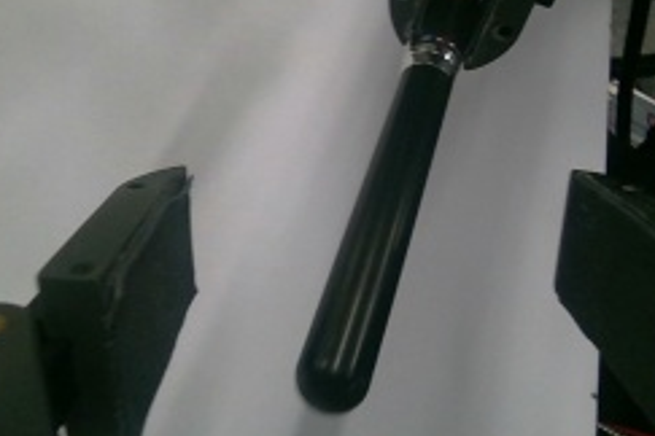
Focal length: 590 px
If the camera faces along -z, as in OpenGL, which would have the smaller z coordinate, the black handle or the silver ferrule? the silver ferrule
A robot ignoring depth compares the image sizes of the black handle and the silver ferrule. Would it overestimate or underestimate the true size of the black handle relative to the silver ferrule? overestimate
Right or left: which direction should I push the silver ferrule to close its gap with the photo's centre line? left
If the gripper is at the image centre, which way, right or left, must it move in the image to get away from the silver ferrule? left
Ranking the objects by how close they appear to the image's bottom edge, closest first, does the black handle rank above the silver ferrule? yes
